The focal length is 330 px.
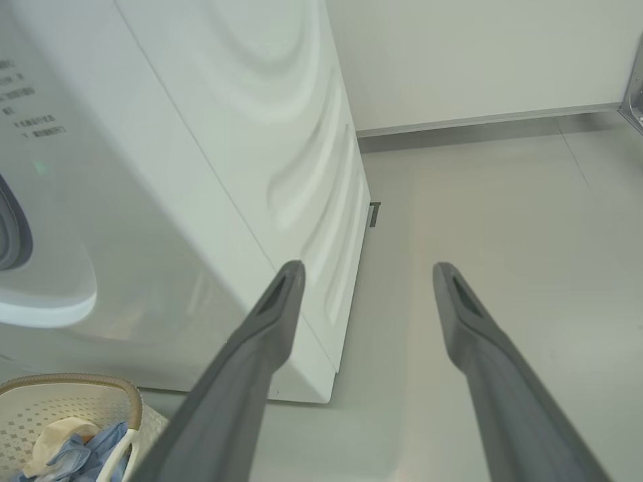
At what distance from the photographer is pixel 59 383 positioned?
42.7 cm

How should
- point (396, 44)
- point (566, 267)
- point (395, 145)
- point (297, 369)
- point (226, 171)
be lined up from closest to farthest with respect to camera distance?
1. point (226, 171)
2. point (297, 369)
3. point (566, 267)
4. point (396, 44)
5. point (395, 145)

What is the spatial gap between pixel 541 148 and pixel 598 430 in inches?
23.28

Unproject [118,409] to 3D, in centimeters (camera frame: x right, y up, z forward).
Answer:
(-25.5, -21.3, 43.4)

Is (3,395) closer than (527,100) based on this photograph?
Yes

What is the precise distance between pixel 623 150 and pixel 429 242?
0.469 metres

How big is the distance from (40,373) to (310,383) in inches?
19.06

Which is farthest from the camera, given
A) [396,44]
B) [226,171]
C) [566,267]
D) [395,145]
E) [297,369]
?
[395,145]

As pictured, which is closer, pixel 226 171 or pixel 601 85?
pixel 226 171

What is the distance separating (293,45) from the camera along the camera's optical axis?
14.39 inches

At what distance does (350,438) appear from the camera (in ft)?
1.337

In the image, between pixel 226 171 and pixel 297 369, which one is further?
pixel 297 369

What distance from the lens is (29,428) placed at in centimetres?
47.3

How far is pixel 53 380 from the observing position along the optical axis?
428mm

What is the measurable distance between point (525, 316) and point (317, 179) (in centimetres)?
35.3

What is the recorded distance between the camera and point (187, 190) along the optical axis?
215mm

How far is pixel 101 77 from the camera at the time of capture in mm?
165

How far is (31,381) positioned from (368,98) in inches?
28.88

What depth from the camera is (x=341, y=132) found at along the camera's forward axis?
52.6 cm

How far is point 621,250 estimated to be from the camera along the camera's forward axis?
0.472m

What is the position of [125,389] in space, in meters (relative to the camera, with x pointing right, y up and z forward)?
(-0.219, -0.167, 0.386)

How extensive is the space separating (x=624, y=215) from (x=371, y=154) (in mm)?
565

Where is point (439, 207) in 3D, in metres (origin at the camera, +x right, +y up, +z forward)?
(0.239, 0.070, 0.658)
